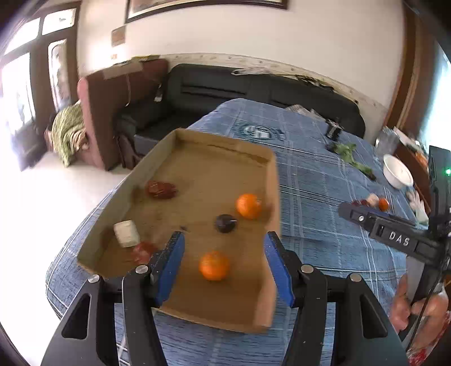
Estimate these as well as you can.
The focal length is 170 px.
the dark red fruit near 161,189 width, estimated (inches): 1.0
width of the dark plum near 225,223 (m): 0.028
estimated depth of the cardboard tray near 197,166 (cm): 30.4
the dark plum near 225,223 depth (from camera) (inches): 8.2
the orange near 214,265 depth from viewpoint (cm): 16.0
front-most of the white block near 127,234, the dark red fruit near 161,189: white block
